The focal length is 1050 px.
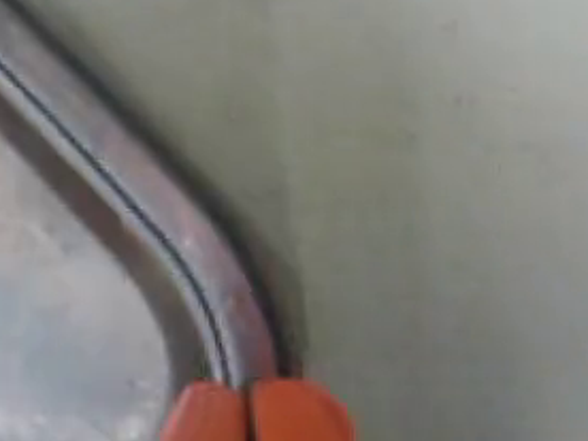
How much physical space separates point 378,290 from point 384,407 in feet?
0.079

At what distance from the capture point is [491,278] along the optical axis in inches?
8.17

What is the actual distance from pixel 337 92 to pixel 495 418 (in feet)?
0.235

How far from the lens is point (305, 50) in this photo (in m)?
0.210

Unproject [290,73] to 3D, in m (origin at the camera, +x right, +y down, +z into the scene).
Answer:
(-0.001, -0.030, 0.211)

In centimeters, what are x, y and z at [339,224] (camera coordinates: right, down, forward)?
(0.9, 0.1, 21.3)

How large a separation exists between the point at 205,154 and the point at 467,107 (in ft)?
0.179

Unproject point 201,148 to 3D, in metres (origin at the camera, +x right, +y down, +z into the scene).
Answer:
(-0.019, -0.015, 0.218)

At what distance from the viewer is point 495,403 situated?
0.691 feet

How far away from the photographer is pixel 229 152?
8.53 inches

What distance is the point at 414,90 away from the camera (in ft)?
0.677

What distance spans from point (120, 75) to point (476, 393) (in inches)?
3.85

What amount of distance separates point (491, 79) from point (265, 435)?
0.392 feet

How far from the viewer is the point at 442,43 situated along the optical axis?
8.03 inches

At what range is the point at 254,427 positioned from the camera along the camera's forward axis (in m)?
0.102

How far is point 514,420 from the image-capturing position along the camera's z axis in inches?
8.27

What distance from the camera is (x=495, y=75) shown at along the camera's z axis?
20.2cm
